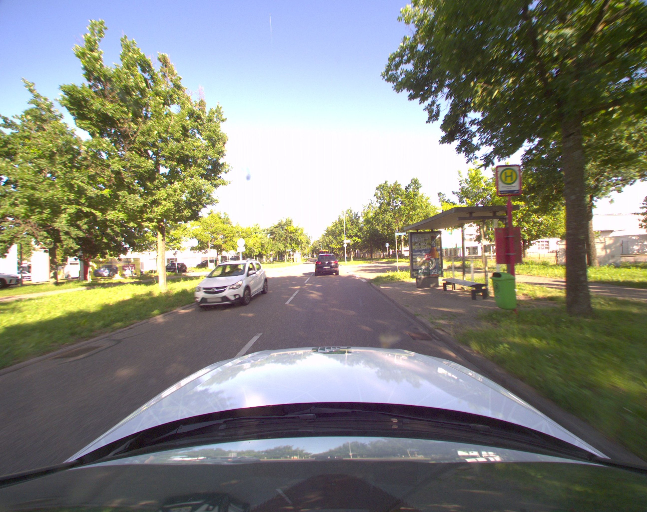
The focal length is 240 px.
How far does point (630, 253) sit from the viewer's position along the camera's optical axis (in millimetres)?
12359

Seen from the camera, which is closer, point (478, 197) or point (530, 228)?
point (478, 197)

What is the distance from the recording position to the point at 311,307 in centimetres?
728

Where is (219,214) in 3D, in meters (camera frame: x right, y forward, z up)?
(-18.95, 42.05, 6.82)

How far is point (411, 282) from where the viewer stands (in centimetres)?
1173

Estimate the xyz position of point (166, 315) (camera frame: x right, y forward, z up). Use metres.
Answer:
(-4.90, 7.32, -1.83)

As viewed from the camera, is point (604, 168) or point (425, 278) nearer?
point (604, 168)

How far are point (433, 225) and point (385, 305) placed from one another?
326 cm

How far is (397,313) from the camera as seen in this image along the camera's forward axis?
21.7ft

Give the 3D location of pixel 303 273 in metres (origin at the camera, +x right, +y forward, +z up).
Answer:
(-2.29, 22.34, -1.68)

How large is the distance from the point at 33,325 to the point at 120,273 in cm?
1816

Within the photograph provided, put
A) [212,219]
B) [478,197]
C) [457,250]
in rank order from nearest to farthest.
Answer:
1. [457,250]
2. [478,197]
3. [212,219]

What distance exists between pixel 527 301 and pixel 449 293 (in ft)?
7.34

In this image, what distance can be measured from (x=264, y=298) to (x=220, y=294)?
5.56 ft

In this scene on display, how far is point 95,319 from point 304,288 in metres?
7.21

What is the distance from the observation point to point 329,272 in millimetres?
18083

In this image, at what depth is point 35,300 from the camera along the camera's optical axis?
10787mm

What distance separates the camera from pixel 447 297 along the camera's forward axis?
302 inches

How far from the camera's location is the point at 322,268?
1744cm

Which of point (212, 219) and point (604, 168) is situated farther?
point (212, 219)

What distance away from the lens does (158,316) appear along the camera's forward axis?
7.13 metres

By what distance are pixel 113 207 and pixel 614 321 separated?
52.1ft

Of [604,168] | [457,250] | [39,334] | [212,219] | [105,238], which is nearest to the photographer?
[39,334]
